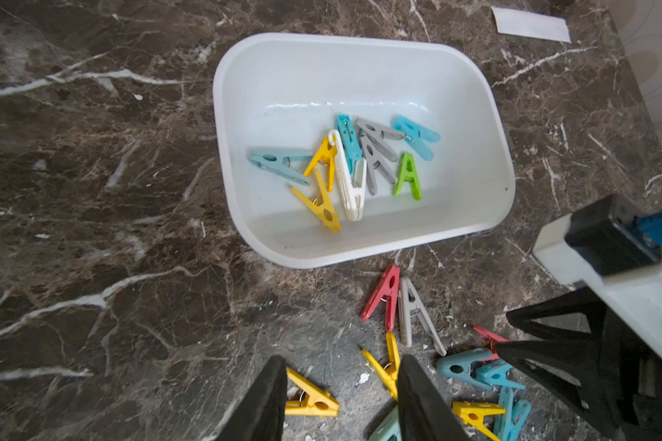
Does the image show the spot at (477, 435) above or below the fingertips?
below
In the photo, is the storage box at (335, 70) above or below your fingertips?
above
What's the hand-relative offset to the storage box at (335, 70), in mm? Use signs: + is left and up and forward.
(5, 101, 197)
